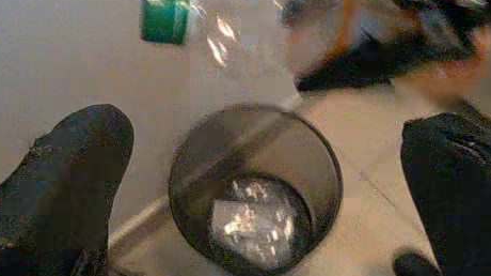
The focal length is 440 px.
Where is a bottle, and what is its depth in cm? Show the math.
Pixel: (260, 26)
Opposite edges: (143, 22), (342, 22)
Size in pixels = 342 - 143 = 199 px
True size: about 9.0 cm
Distance = focal length * true size / size in pixels = 440 * 9.0 / 199 = 19.9 cm
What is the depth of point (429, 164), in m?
0.089
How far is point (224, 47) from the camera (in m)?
0.210
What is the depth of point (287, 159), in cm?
82.3
